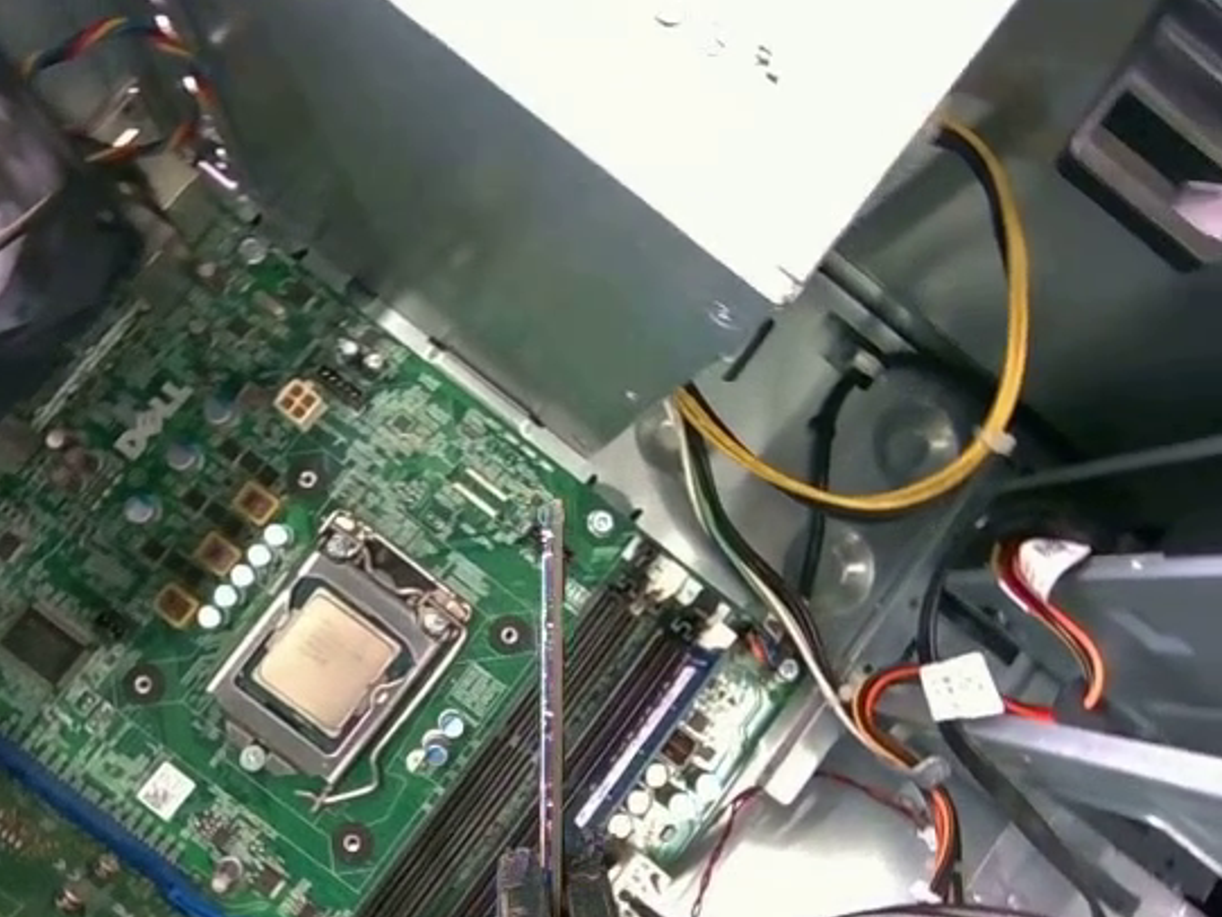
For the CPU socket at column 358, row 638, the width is 50 mm.
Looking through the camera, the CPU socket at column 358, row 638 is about 255 mm away.
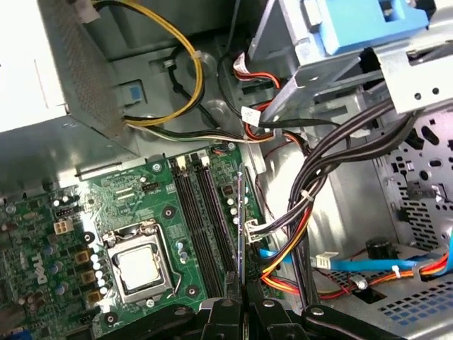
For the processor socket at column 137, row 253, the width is 48 mm.
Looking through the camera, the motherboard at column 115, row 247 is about 248 mm away.
